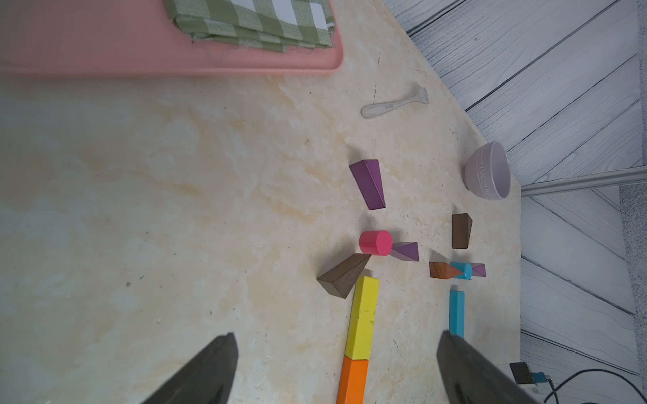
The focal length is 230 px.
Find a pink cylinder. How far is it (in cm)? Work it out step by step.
Position in the image: (376, 241)
Edge pixels: (359, 243), (392, 243)
Span in pixels = 392 − 359 = 33 px
Actual span ≈ 4.1 cm
Depth = focal length × actual span / span in pixels = 230 × 4.1 / 33 = 28.6 cm
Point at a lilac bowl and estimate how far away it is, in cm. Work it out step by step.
Position in the image: (486, 171)
Edge pixels: (482, 146), (490, 199)
Span in pixels = √((490 − 482)² + (199 − 146)²) = 54 px
Actual span ≈ 10.1 cm
Depth = focal length × actual span / span in pixels = 230 × 10.1 / 54 = 43.0 cm
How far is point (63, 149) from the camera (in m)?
0.146
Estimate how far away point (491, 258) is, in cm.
55.6
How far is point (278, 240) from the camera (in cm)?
22.9
